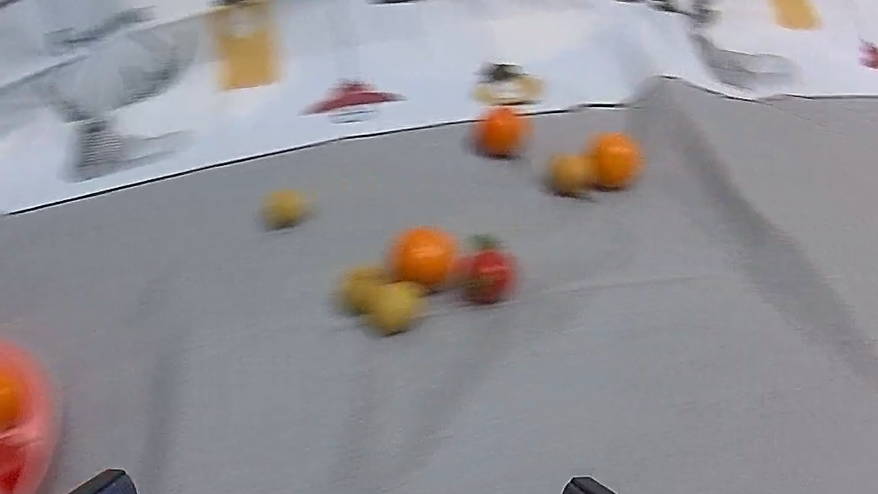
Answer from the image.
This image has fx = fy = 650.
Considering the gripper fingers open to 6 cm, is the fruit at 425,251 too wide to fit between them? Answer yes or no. no
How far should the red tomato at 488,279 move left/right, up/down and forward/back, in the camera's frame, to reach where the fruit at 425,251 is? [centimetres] left by 3.5 cm, up by 1.6 cm and forward by 0.9 cm
